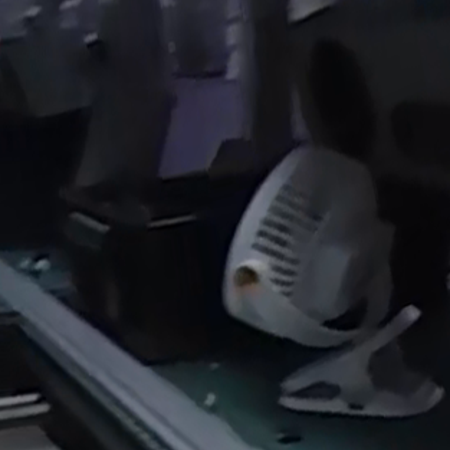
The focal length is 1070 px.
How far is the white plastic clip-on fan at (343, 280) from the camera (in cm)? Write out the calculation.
Endpoints: (300, 145), (386, 417)
Real size ≈ 21.9 cm
Size in pixels = √((386 - 300)² + (417 - 145)²) = 285 px
Distance = focal length · real size / size in pixels = 1070 · 21.9 / 285 = 82.2 cm
